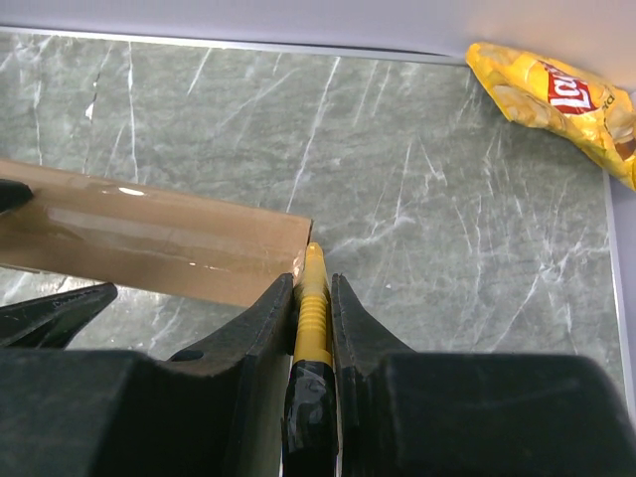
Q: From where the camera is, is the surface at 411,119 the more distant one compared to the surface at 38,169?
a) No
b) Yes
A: b
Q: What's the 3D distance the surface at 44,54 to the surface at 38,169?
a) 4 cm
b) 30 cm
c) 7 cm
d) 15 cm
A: b
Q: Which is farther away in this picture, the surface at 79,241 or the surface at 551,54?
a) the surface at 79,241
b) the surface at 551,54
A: b
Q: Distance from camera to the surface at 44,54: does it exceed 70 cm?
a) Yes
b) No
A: b
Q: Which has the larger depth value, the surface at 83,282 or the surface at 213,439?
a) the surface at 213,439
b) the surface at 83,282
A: b
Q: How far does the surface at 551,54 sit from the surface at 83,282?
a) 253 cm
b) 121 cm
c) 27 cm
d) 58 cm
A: d
